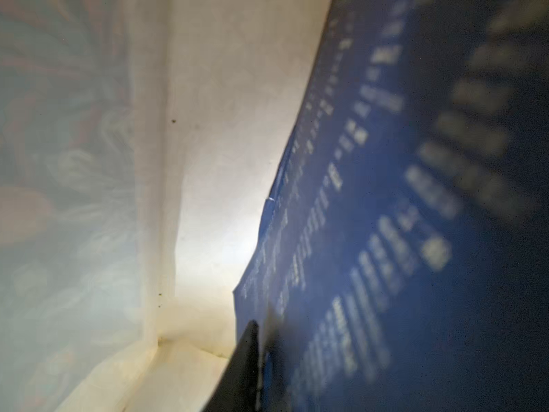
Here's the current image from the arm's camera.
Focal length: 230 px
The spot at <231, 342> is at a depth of 23.6 cm.
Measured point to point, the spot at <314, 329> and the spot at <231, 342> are 19.9 cm apart.
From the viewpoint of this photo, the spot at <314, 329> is 6.9 cm away.
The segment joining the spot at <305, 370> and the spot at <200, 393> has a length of 19.2 cm.
